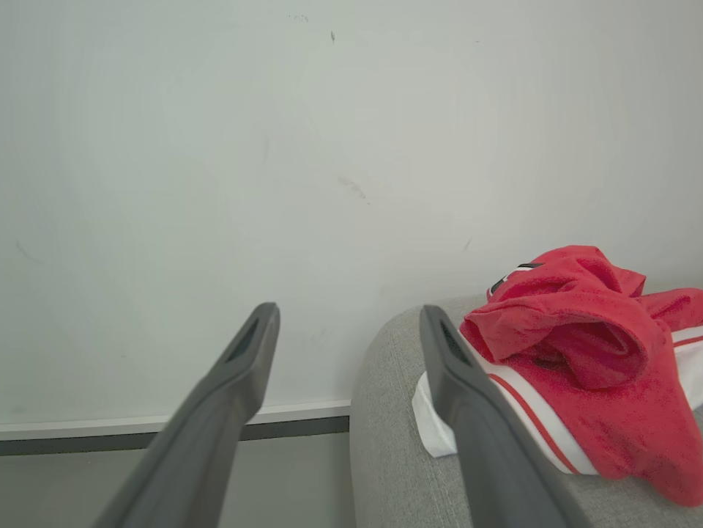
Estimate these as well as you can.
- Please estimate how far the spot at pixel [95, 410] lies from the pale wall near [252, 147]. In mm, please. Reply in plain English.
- Measured in 3D, the distance from the spot at pixel [95, 410] to the pale wall near [252, 147] is 501 mm.
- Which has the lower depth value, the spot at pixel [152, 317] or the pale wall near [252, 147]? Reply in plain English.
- Of the two, the spot at pixel [152, 317] and the pale wall near [252, 147], the one nearest the camera is the pale wall near [252, 147].
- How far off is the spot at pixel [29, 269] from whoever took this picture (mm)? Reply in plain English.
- Measured from the camera, the spot at pixel [29, 269] is 461 mm away.
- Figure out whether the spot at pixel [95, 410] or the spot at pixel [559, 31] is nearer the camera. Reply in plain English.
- In the depth comparison of the spot at pixel [559, 31] and the spot at pixel [95, 410], the closer one is the spot at pixel [559, 31].
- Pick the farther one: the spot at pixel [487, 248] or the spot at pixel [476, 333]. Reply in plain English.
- Between the spot at pixel [487, 248] and the spot at pixel [476, 333], the object deeper in the scene is the spot at pixel [487, 248].
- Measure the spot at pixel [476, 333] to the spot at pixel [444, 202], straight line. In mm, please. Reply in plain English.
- A string stretched from the spot at pixel [476, 333] to the spot at pixel [444, 202] would measure 270 mm.
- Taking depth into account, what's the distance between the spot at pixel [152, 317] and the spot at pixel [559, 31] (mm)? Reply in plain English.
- Between the spot at pixel [152, 317] and the spot at pixel [559, 31], the distance is 625 mm.
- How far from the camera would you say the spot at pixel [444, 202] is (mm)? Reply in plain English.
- In camera coordinates, the spot at pixel [444, 202] has a depth of 479 mm.
